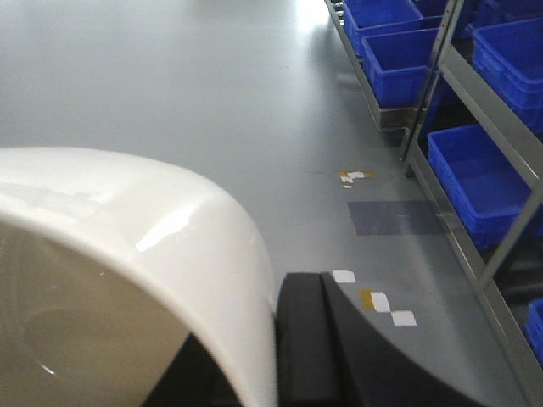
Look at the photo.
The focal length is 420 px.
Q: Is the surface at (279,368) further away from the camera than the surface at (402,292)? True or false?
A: false
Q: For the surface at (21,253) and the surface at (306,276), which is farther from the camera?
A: surface at (21,253)
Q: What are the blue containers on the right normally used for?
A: They are normally used for storing and carrying items.
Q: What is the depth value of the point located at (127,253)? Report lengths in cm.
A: 7.6
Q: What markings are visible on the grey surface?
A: There are small white and yellowish-brown rectangular patches, along with a darker grey rectangle.
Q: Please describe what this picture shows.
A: The picture shows a glossy, curved white object close to the camera beside dark gripper parts, above a smooth grey surface with blue plastic containers on a metal rack to the right.
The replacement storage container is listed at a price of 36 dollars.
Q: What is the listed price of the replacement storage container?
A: The listed price is 36 dollars.
